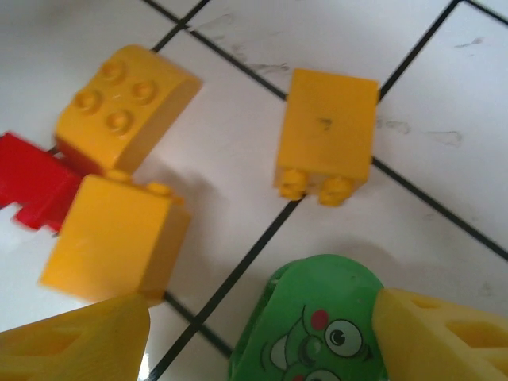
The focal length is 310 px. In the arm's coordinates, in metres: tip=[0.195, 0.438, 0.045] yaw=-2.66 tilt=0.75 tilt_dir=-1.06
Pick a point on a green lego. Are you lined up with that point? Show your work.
Green lego: pixel (309, 332)
Going straight down, the gripper lands at: (260, 309)
Error right in the picture ≈ 0.015 m
Error up in the picture ≈ -0.007 m
Picture right, in the arm's axes = (cos(yaw), sin(yaw)) = (cos(-2.66), sin(-2.66)) = (-0.886, -0.463)
Picture up, in the arm's axes = (-sin(yaw), cos(yaw)) = (0.463, -0.886)
Move = error right × picture right + error up × picture up = 0.015 × (-0.886, -0.463) + (-0.007) × (0.463, -0.886) = (-0.017, -0.001) m
Goal = tip + move = (0.195, 0.438) + (-0.017, -0.001) = (0.178, 0.437) m
Distance to move = √((-0.017)² + (-0.001)²) = 0.017 m
Lined up (within 0.02 m)? 0.017 < 0.02, so yes
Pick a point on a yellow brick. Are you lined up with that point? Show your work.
Yellow brick: pixel (115, 119)
Going straight down, the gripper lands at: (260, 309)
Error right in the picture ≈ -0.056 m
Error up in the picture ≈ 0.071 m
Picture right, in the arm's axes = (cos(yaw), sin(yaw)) = (cos(-2.66), sin(-2.66)) = (-0.886, -0.463)
Picture up, in the arm's axes = (-sin(yaw), cos(yaw)) = (0.463, -0.886)
Move = error right × picture right + error up × picture up = -0.056 × (-0.886, -0.463) + 0.071 × (0.463, -0.886) = (0.082, -0.037) m
Goal = tip + move = (0.195, 0.438) + (0.082, -0.037) = (0.277, 0.401) m
Distance to move = √(0.082² + (-0.037)²) = 0.090 m
Lined up (within 0.02 m)? 0.090 ≥ 0.02, so no
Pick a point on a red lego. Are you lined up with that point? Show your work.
Red lego: pixel (36, 182)
Going straight down, the gripper lands at: (260, 309)
Error right in the picture ≈ -0.075 m
Error up in the picture ≈ 0.042 m
Picture right, in the arm's axes = (cos(yaw), sin(yaw)) = (cos(-2.66), sin(-2.66)) = (-0.886, -0.463)
Picture up, in the arm's axes = (-sin(yaw), cos(yaw)) = (0.463, -0.886)
Move = error right × picture right + error up × picture up = -0.075 × (-0.886, -0.463) + 0.042 × (0.463, -0.886) = (0.086, -0.002) m
Goal = tip + move = (0.195, 0.438) + (0.086, -0.002) = (0.281, 0.436) m
Distance to move = √(0.086² + (-0.002)²) = 0.086 m
Lined up (within 0.02 m)? 0.086 ≥ 0.02, so no
